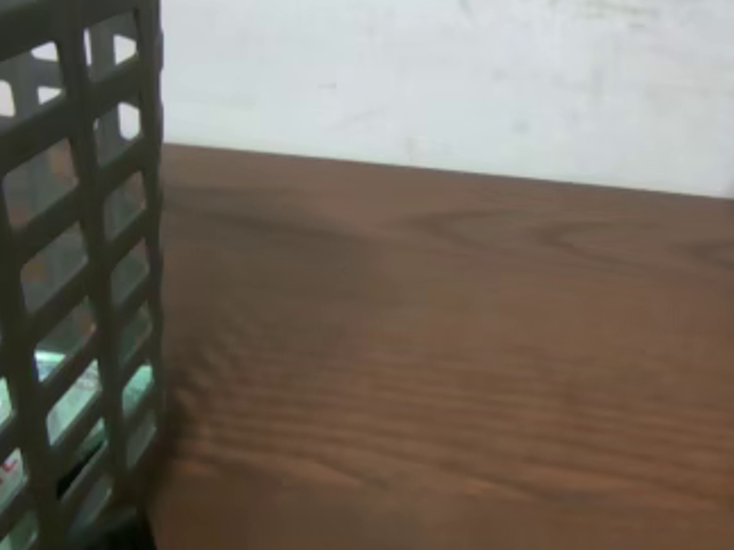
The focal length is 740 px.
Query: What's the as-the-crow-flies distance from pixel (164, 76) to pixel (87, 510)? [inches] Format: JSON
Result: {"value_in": 16.9}
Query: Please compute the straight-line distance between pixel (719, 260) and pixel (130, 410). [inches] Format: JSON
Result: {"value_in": 15.4}
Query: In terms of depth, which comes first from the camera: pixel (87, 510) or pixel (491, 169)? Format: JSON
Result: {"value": "pixel (87, 510)"}
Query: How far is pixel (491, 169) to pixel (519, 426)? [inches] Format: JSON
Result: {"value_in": 11.7}
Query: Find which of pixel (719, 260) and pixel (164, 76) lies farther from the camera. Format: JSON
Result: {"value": "pixel (164, 76)"}
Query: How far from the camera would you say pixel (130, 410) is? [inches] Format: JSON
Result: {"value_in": 11.2}
